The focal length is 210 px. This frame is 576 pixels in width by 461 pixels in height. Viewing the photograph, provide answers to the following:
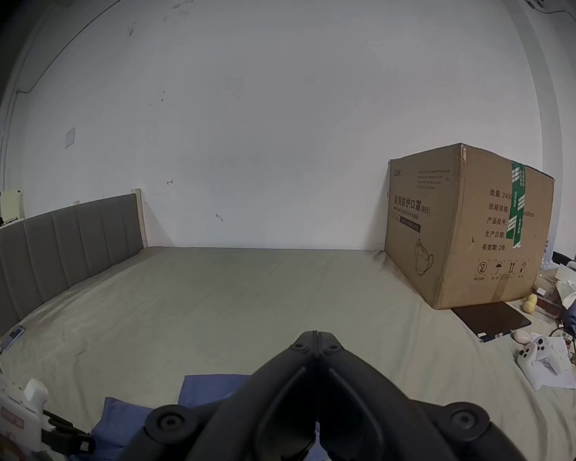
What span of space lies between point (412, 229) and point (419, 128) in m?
0.633

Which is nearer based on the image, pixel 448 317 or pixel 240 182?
pixel 448 317

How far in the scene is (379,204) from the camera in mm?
1050

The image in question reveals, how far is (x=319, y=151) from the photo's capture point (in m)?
1.030

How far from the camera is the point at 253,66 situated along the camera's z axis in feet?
3.146

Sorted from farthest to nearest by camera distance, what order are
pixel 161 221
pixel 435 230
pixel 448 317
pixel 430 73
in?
pixel 161 221 > pixel 430 73 > pixel 435 230 > pixel 448 317

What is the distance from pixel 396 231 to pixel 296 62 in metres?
1.041

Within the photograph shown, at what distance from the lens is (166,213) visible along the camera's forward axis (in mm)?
1210

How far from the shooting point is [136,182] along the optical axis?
46.87 inches

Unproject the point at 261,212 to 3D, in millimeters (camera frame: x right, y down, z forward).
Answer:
(-142, -96, 1137)

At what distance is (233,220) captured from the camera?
1.167 m

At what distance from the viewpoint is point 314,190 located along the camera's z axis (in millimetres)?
1079

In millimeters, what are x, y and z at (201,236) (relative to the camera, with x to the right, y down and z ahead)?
(-517, 30, 1213)

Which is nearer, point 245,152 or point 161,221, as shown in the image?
point 245,152

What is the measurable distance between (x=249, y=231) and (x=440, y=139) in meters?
1.201

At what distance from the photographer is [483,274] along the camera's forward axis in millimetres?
454

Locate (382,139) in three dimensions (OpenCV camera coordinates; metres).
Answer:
(0.477, -0.486, 0.969)

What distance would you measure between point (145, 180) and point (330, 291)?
1305mm

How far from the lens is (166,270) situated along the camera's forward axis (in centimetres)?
84.8

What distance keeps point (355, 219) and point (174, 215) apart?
1.073m

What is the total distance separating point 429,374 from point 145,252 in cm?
142.6

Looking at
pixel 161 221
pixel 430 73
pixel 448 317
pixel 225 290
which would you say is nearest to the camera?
pixel 448 317
